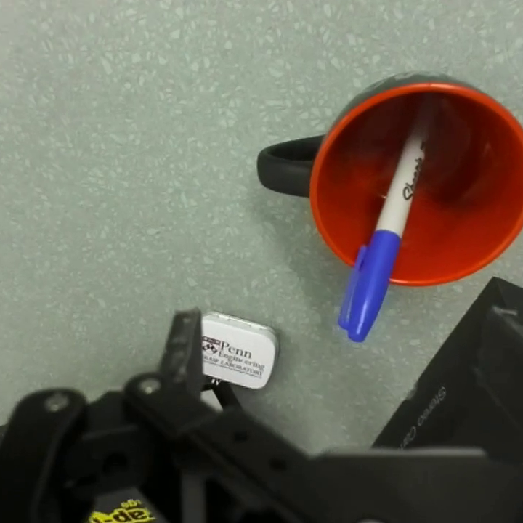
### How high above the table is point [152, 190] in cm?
It's 0.0 cm up.

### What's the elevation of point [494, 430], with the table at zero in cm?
It's 7.5 cm up.

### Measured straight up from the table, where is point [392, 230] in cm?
It's 8.2 cm up.

